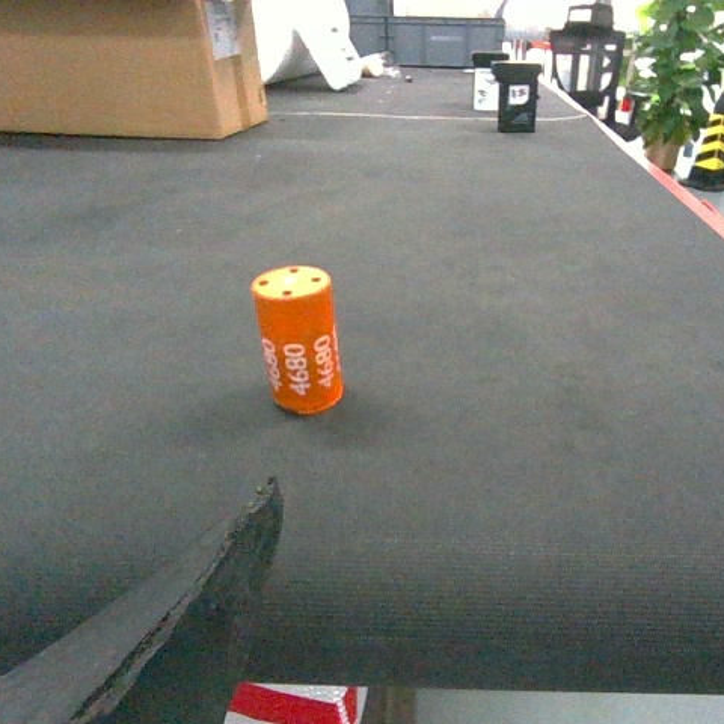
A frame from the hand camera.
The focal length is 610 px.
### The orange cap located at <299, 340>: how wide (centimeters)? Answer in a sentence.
The breadth of the orange cap located at <299, 340> is about 4.3 cm.

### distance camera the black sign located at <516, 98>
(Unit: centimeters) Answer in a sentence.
Seen from the camera, the black sign located at <516, 98> lies at a depth of 122.2 cm.

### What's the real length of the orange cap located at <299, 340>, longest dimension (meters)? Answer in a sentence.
The longest side of the orange cap located at <299, 340> is approximately 0.091 m.

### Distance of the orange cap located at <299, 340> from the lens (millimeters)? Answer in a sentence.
The orange cap located at <299, 340> appears at a camera distance of 343 mm.

